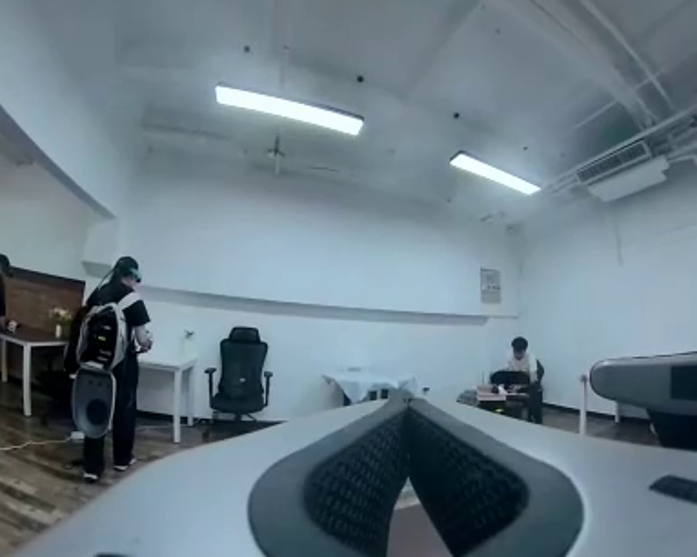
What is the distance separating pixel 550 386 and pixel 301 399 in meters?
3.612

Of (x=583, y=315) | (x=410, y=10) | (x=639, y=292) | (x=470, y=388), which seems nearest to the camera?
(x=410, y=10)

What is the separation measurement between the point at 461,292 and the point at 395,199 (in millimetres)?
1717

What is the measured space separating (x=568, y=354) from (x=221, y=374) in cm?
454.8

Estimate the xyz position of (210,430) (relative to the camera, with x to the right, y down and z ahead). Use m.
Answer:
(-1.531, 1.628, 2.739)

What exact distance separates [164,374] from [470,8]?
4598mm

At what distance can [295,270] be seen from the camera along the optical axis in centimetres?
340.5

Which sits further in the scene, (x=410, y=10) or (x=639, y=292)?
(x=639, y=292)

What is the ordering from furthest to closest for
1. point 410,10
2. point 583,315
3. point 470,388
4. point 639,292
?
point 470,388, point 583,315, point 639,292, point 410,10

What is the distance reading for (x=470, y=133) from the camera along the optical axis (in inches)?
108.81

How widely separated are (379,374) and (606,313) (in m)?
3.097

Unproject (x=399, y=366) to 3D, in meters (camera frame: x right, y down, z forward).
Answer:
(0.654, 1.191, 3.561)

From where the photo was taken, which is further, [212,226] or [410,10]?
[212,226]

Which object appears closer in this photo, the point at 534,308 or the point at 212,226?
the point at 212,226

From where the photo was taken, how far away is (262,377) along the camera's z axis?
309.7 centimetres

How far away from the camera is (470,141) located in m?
2.875

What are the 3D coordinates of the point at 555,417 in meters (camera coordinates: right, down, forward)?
(2.725, 1.992, 2.890)

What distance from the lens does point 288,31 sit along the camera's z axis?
1555mm

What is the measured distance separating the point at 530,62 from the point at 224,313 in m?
4.105

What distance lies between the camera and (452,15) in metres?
1.511

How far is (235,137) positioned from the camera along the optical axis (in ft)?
9.978

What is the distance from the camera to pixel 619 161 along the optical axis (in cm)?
190.4

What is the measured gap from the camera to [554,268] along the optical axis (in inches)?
138.97
